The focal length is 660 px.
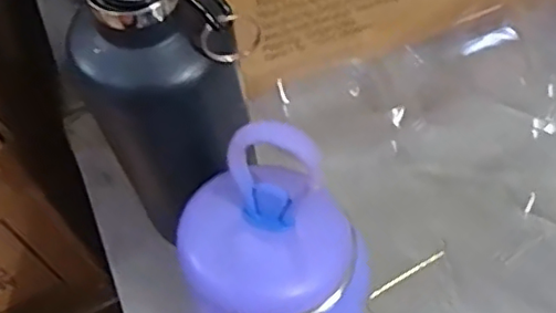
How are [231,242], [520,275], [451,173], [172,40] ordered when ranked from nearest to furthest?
[231,242], [172,40], [520,275], [451,173]

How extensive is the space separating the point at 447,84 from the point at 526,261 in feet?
0.423

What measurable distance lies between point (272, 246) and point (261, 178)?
24 mm

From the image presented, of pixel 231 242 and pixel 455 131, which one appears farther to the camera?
pixel 455 131

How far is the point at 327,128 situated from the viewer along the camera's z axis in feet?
1.449

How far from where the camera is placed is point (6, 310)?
0.666 metres

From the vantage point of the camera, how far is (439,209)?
16.02 inches

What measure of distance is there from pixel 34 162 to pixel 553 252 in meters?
0.364

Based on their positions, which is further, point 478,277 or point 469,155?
point 469,155

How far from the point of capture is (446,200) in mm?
410

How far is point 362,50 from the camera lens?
1.468ft

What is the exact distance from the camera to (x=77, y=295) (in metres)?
0.701

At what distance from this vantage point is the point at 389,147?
0.423 m

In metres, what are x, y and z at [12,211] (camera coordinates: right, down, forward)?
(-0.208, 0.043, 0.538)

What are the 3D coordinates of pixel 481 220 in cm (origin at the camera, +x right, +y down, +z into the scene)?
(12.5, 3.9, 40.1)

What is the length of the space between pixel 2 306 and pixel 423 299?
44.9 cm

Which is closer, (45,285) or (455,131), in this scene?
(455,131)

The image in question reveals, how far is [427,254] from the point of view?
15.46 inches

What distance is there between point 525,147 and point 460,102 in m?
0.051

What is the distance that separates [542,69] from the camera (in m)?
0.440

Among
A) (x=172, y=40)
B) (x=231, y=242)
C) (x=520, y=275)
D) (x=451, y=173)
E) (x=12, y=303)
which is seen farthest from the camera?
(x=12, y=303)

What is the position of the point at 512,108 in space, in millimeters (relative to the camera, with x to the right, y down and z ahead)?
(156, -32, 433)
